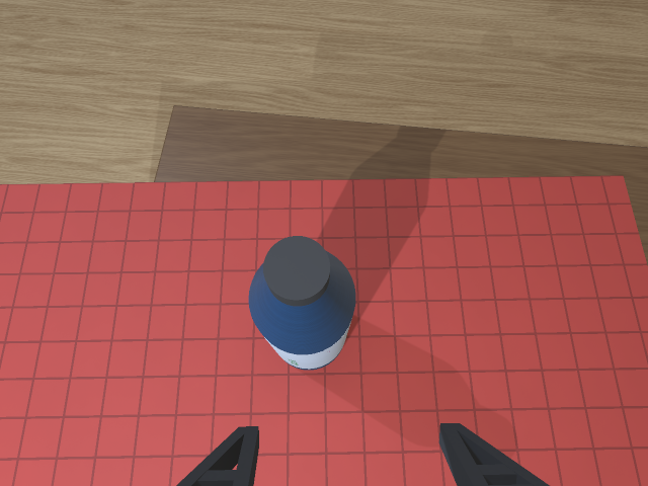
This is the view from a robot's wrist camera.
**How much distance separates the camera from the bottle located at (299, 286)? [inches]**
~7.9 inches.

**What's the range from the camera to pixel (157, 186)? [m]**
~0.424 metres.

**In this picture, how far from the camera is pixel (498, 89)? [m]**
~1.245 metres.

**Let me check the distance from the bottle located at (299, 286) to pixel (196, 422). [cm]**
~21.5 centimetres.

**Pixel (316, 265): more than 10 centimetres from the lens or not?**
Yes.

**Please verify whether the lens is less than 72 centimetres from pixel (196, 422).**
Yes.

